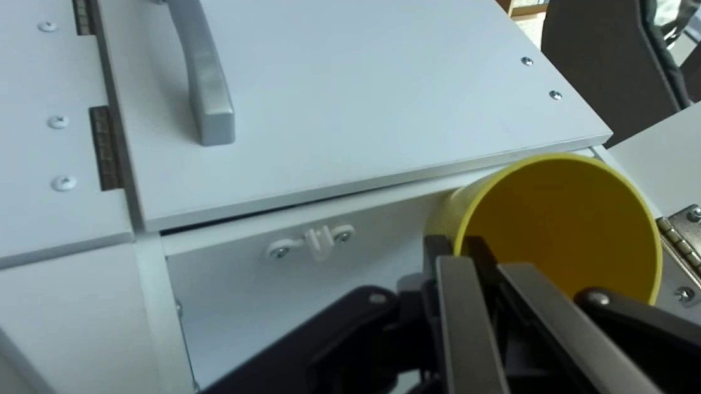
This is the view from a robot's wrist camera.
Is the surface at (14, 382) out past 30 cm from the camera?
No

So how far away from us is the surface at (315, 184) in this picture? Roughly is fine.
Around 20 cm

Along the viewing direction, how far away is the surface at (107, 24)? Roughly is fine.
Around 23 cm

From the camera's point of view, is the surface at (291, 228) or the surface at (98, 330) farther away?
The surface at (291, 228)

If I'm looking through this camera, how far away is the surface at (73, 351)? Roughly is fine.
Around 14 cm

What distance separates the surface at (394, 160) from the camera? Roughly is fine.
Around 22 cm

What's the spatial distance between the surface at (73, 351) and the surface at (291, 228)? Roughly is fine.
Around 9 cm

